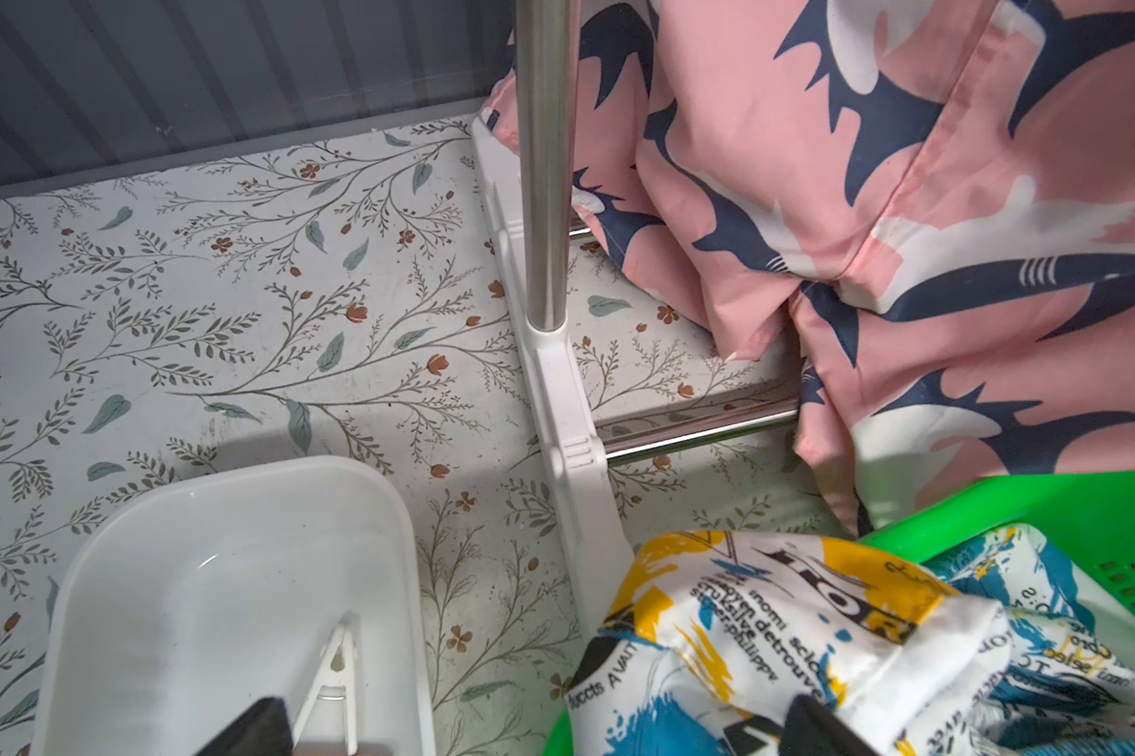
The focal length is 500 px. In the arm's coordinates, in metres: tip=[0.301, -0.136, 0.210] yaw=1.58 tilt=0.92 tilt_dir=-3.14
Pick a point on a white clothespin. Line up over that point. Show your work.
White clothespin: pixel (332, 679)
Going straight down, the gripper lands at: (533, 704)
Error right in the image ≈ -0.105 m
Error up in the image ≈ 0.012 m
Image right, in the arm's axes = (cos(yaw), sin(yaw)) = (cos(1.58), sin(1.58)) = (-0.009, 1.000)
Image up, in the arm's axes = (-sin(yaw), cos(yaw)) = (-1.000, -0.009)
Move = error right × image right + error up × image up = -0.105 × (-0.009, 1.000) + 0.012 × (-1.000, -0.009) = (-0.011, -0.105) m
Goal = tip + move = (0.301, -0.136) + (-0.011, -0.105) = (0.290, -0.241) m
Length of the move = √((-0.011)² + (-0.105)²) = 0.106 m
Already lined up (within 0.02 m)? 0.106 ≥ 0.02, so no
